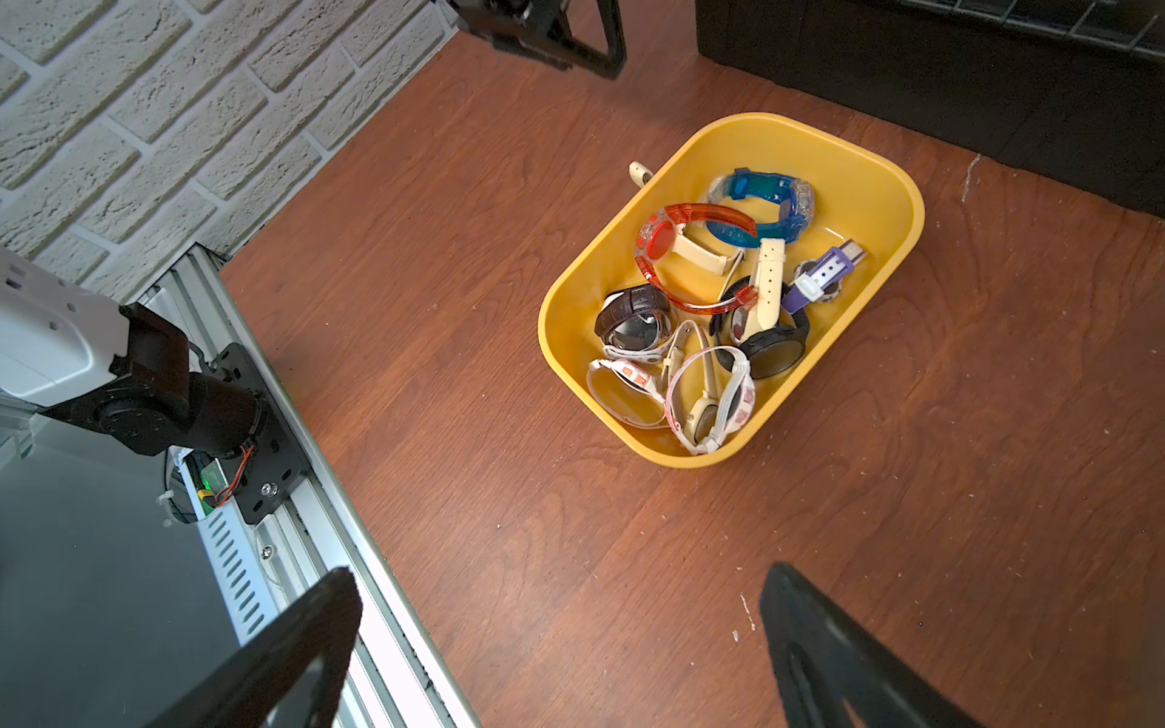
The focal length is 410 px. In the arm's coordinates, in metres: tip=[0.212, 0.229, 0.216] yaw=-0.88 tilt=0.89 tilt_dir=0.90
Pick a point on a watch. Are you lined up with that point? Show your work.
Watch: pixel (786, 190)
Where the gripper would land, going straight down: (642, 563)
Offset right in the image ≈ 0.130 m
Offset up in the image ≈ 0.250 m
Image right, in the arm's axes = (cos(yaw), sin(yaw)) = (cos(-0.88), sin(-0.88)) = (0.637, -0.771)
Image up, in the arm's axes = (-sin(yaw), cos(yaw)) = (0.771, 0.637)
Move = offset right · image right + offset up · image up = 0.130 · (0.637, -0.771) + 0.250 · (0.771, 0.637) = (0.276, 0.059) m
Target = tip + move = (0.212, 0.229) + (0.276, 0.059) = (0.488, 0.288) m
Distance to move = √(0.276² + 0.059²) = 0.282 m
Lined up (within 0.02 m)? 0.282 ≥ 0.02, so no
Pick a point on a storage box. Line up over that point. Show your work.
Storage box: pixel (867, 195)
Where the gripper would land, going straight down: (642, 563)
Offset right in the image ≈ 0.175 m
Offset up in the image ≈ 0.223 m
Image right, in the arm's axes = (cos(yaw), sin(yaw)) = (cos(-0.88), sin(-0.88)) = (0.637, -0.771)
Image up, in the arm's axes = (-sin(yaw), cos(yaw)) = (0.771, 0.637)
Move = offset right · image right + offset up · image up = 0.175 · (0.637, -0.771) + 0.223 · (0.771, 0.637) = (0.283, 0.007) m
Target = tip + move = (0.212, 0.229) + (0.283, 0.007) = (0.495, 0.236) m
Distance to move = √(0.283² + 0.007²) = 0.283 m
Lined up before moving (within 0.02 m)? 0.283 ≥ 0.02, so no
